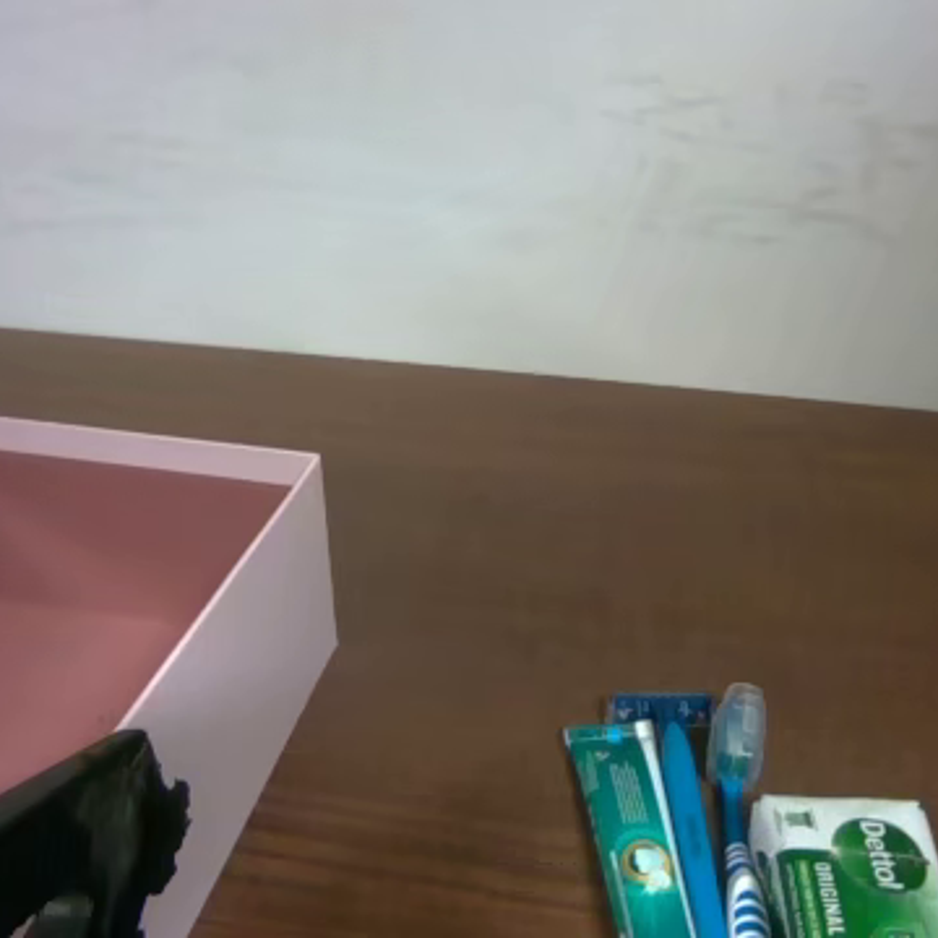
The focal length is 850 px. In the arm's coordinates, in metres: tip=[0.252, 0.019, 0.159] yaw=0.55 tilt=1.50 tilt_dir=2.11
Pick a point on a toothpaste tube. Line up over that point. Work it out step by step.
Toothpaste tube: at (613, 751)
Spot straight below the gripper: below the image
Error right in the image: about 0.028 m
Error up in the image: about 0.152 m
Image right, in the arm's axes = (cos(yaw), sin(yaw)) = (cos(0.55), sin(0.55)) = (0.853, 0.523)
Image up, in the arm's axes = (-sin(yaw), cos(yaw)) = (-0.523, 0.853)
Move = error right * image right + error up * image up = 0.028 * (0.853, 0.523) + 0.152 * (-0.523, 0.853) = (-0.056, 0.144) m
New position = tip + move = (0.252, 0.019) + (-0.056, 0.144) = (0.196, 0.163) m
Distance to move = sqrt((-0.056)^2 + 0.144^2) = 0.155 m
Already lined up (within 0.02 m)? 0.155 >= 0.02, so no
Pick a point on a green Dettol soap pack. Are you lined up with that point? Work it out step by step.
Green Dettol soap pack: at (845, 848)
Spot straight below the gripper: below the image
Error right in the image: about 0.093 m
Error up in the image: about 0.099 m
Image right, in the arm's axes = (cos(yaw), sin(yaw)) = (cos(0.55), sin(0.55)) = (0.853, 0.523)
Image up, in the arm's axes = (-sin(yaw), cos(yaw)) = (-0.523, 0.853)
Move = error right * image right + error up * image up = 0.093 * (0.853, 0.523) + 0.099 * (-0.523, 0.853) = (0.028, 0.133) m
New position = tip + move = (0.252, 0.019) + (0.028, 0.133) = (0.280, 0.152) m
Distance to move = sqrt(0.028^2 + 0.133^2) = 0.136 m
Lined up (within 0.02 m)? 0.136 >= 0.02, so no
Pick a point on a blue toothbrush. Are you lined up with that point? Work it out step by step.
Blue toothbrush: at (741, 717)
Spot straight below the gripper: below the image
Error right in the image: about 0.073 m
Error up in the image: about 0.159 m
Image right, in the arm's axes = (cos(yaw), sin(yaw)) = (cos(0.55), sin(0.55)) = (0.853, 0.523)
Image up, in the arm's axes = (-sin(yaw), cos(yaw)) = (-0.523, 0.853)
Move = error right * image right + error up * image up = 0.073 * (0.853, 0.523) + 0.159 * (-0.523, 0.853) = (-0.021, 0.174) m
New position = tip + move = (0.252, 0.019) + (-0.021, 0.174) = (0.231, 0.193) m
Distance to move = sqrt((-0.021)^2 + 0.174^2) = 0.175 m
Lined up (within 0.02 m)? 0.175 >= 0.02, so no
